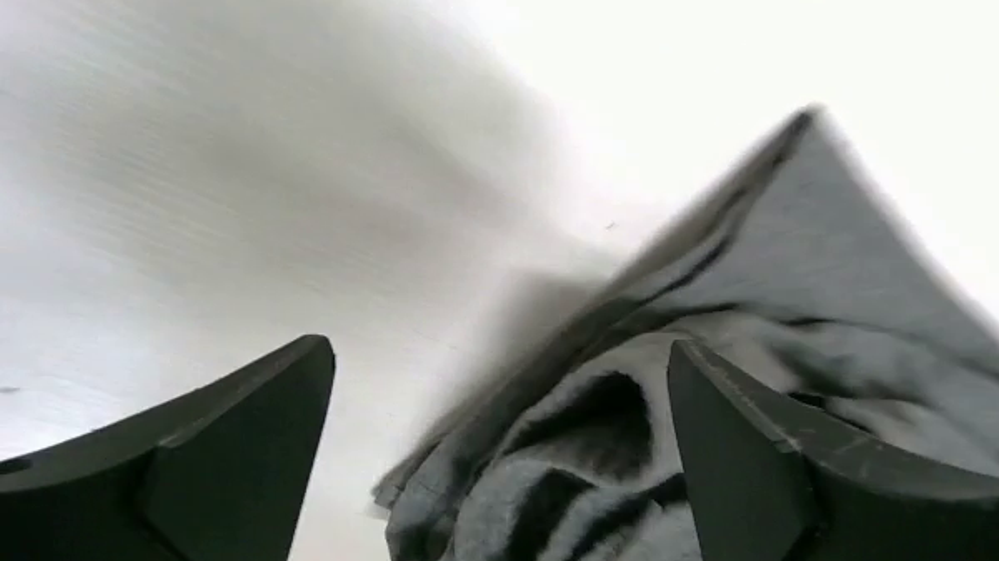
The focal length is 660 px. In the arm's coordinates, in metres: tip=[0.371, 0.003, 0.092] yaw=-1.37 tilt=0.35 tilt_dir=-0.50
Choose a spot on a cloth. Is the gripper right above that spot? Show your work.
Cloth: pixel (545, 498)
Going straight down, the gripper lands at: (449, 187)
Gap right in the image ≈ 0.025 m
Gap up in the image ≈ -0.119 m
Image right, in the arm's axes = (cos(yaw), sin(yaw)) = (cos(-1.37), sin(-1.37)) = (0.199, -0.980)
Image up, in the arm's axes = (-sin(yaw), cos(yaw)) = (0.980, 0.199)
Move = gap right × image right + gap up × image up = 0.025 × (0.199, -0.980) + (-0.119) × (0.980, 0.199) = (-0.112, -0.048) m
Goal = tip + move = (0.371, 0.003) + (-0.112, -0.048) = (0.259, -0.045) m
Length of the move = √((-0.112)² + (-0.048)²) = 0.122 m
Lined up (within 0.02 m)? 0.122 ≥ 0.02, so no
